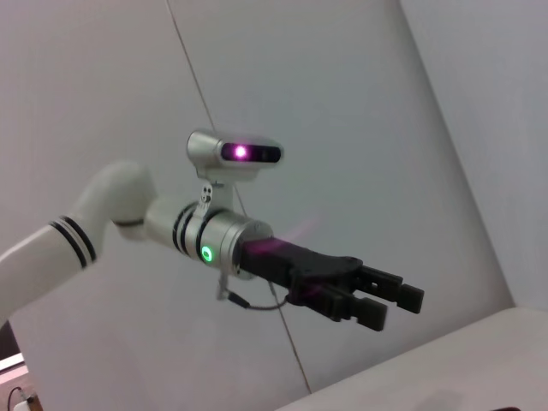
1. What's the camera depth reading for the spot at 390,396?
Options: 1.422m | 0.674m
0.674m
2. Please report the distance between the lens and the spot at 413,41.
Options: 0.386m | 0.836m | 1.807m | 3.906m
0.836m
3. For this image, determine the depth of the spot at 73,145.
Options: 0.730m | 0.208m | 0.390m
0.730m
